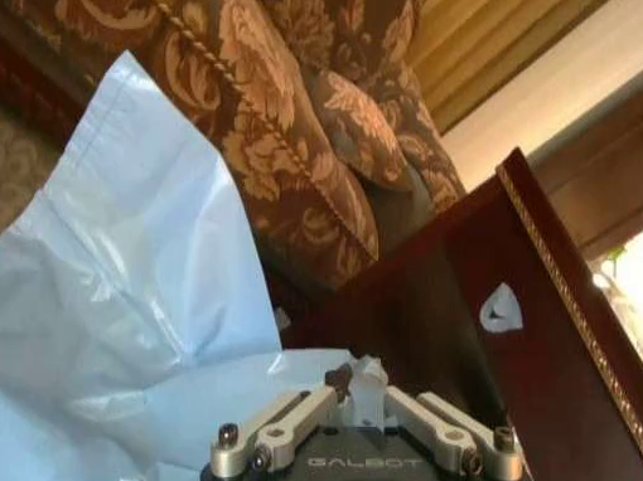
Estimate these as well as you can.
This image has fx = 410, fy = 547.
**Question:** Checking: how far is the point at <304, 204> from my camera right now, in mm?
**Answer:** 1017 millimeters

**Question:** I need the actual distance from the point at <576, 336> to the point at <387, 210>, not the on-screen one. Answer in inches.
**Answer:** 33.1 inches

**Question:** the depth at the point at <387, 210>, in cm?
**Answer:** 136.4 centimeters

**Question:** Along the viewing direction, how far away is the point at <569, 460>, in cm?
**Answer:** 51.1 centimeters

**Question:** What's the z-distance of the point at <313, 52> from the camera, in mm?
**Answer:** 1473 millimeters

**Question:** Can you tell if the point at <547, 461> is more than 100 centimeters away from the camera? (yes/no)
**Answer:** no

